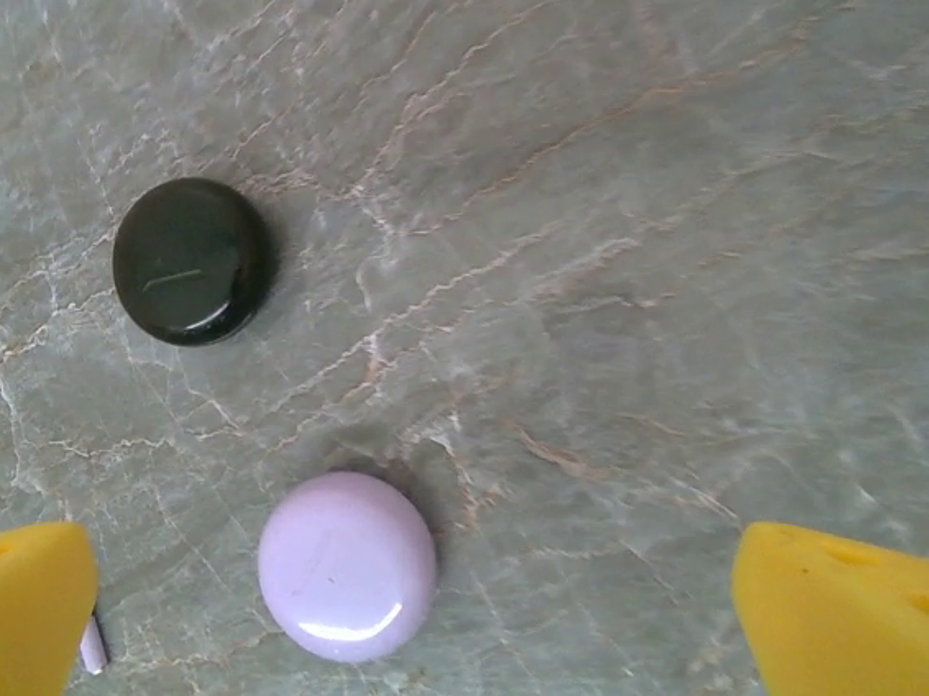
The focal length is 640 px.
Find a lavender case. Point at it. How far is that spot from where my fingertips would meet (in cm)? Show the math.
Where the fingertips would meet: at (412, 551), depth ≈ 9.3 cm
Lavender case: at (348, 567), depth ≈ 16.5 cm
Ahead = object depth − fingertip depth = 16.5 − 9.3 = 7.2 cm
Right of the fingertips ≈ -1.6 cm
Down from the fingertips ≈ 3.1 cm
Straight-line distance = √(ahead² + right² + down²) = √(7.2² + (-1.6)² + 3.1²) = 8.0 cm
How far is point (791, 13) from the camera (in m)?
0.158
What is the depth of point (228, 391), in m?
0.198
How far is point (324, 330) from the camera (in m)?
0.190
